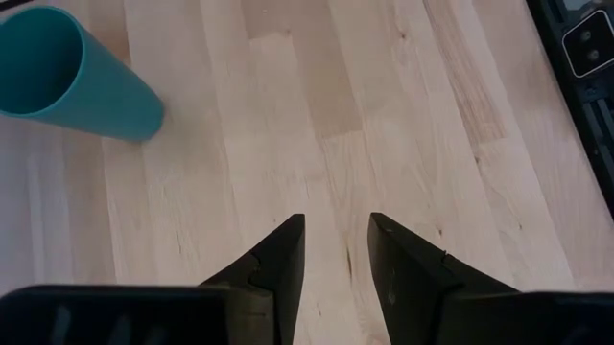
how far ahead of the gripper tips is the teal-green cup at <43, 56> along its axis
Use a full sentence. Moving straight along its axis, the tool tip reaches the level of the teal-green cup at <43, 56> after 7.0in.
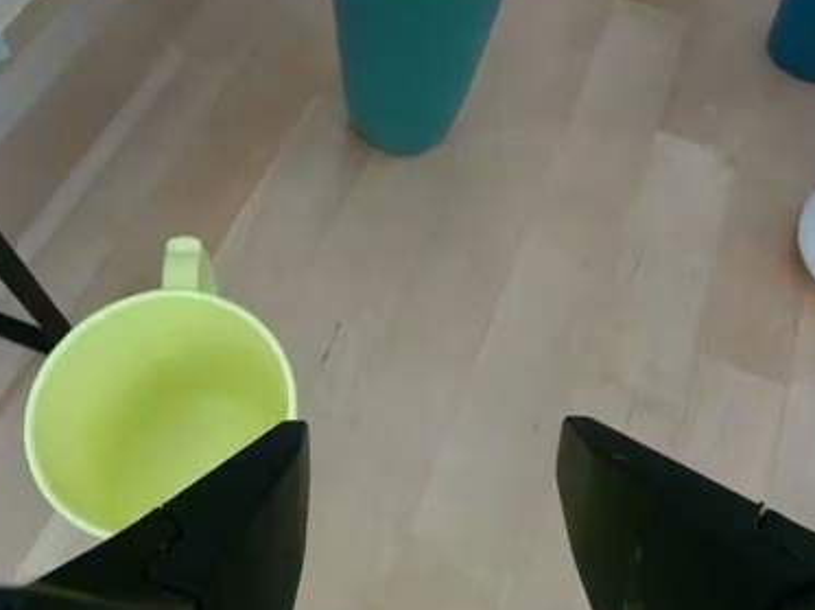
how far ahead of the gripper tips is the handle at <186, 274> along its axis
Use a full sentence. Moving straight along its axis, the tool tip reaches the level of the handle at <186, 274> after 6.2in.
